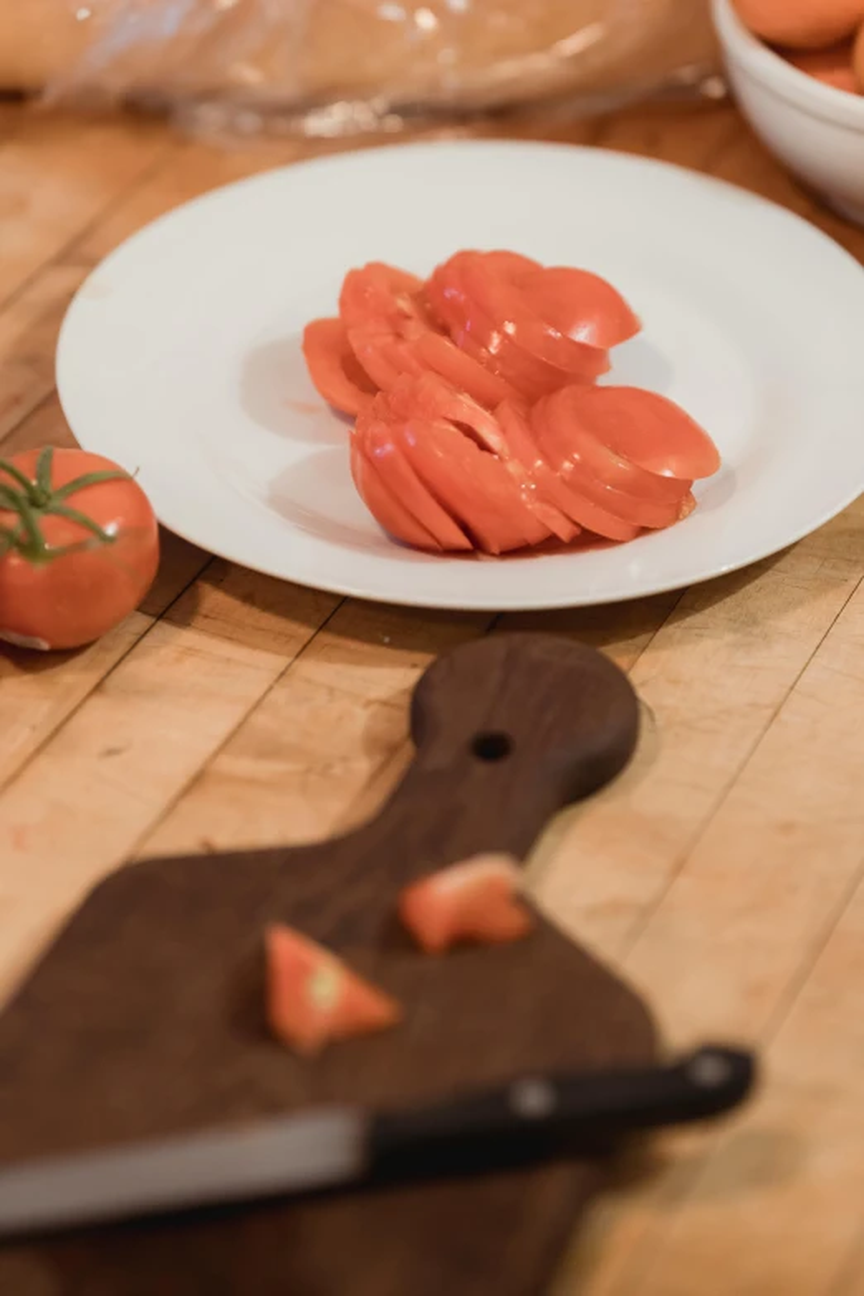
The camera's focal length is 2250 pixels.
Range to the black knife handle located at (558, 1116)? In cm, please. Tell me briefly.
Its depth is about 56.3 cm.
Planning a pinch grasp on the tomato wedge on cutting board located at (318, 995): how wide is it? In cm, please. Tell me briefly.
I'd estimate 3.6 cm.
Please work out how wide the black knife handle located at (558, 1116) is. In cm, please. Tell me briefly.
It measures about 2.0 cm.
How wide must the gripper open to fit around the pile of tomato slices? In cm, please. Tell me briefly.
13.6 cm or so.
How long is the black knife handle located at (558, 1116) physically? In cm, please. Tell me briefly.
I'd say 9.9 cm.
